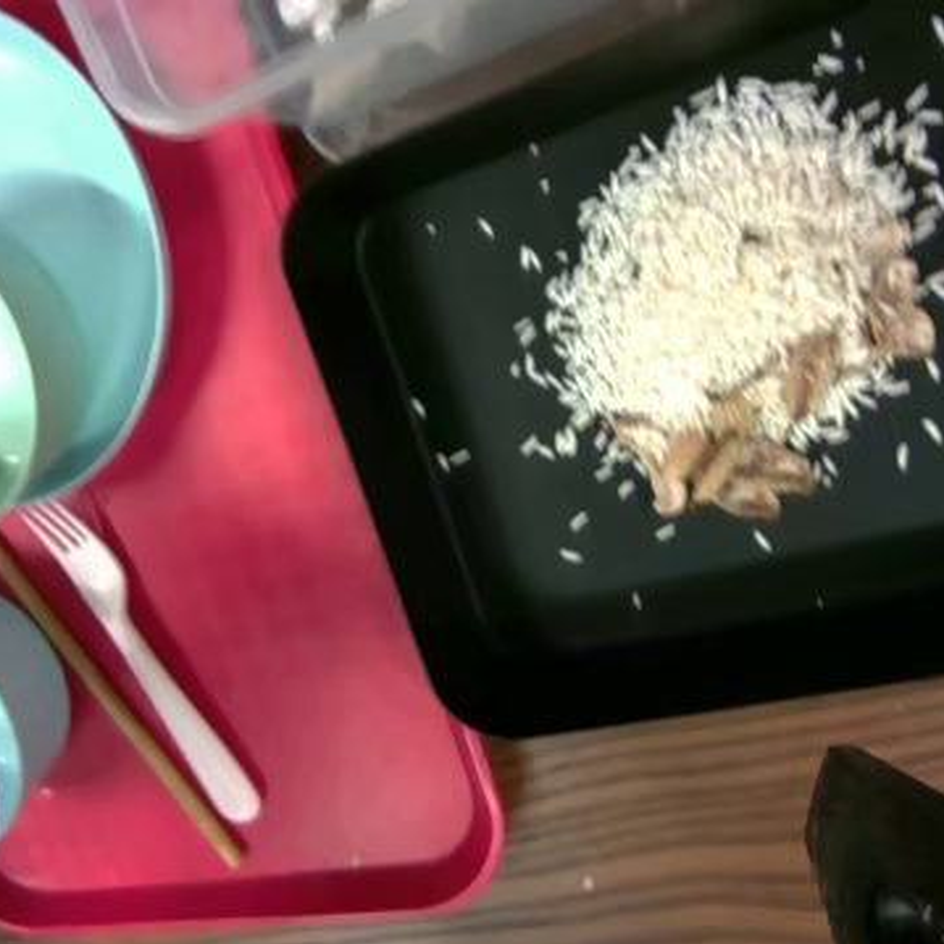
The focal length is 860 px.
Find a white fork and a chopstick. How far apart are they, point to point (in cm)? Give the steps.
White fork: pixel (72, 540), depth ≈ 34.9 cm
Chopstick: pixel (201, 813), depth ≈ 37.0 cm
Gap in the image plane ≈ 13.0 cm
Depth gap = 37.0 − 34.9 = 2.1 cm
Total distance = √(gap in the image plane² + depth gap²) = √(13.0² + 2.1²) = 13.2 cm
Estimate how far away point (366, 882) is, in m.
0.351
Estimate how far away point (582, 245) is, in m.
0.265
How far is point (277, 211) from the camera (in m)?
0.287
